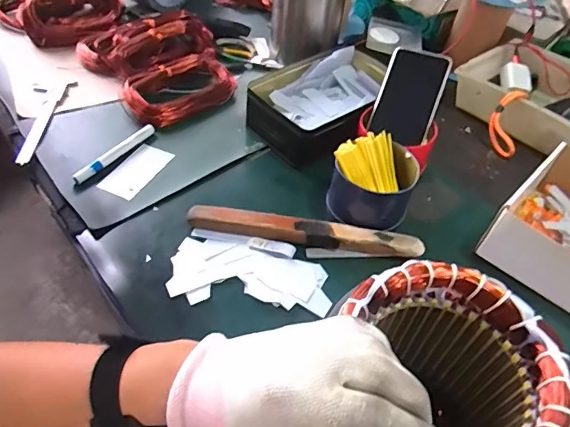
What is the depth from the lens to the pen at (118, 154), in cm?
63.5
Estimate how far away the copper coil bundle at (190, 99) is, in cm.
72.8
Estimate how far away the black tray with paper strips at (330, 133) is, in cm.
66.8
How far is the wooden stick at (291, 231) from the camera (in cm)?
52.8
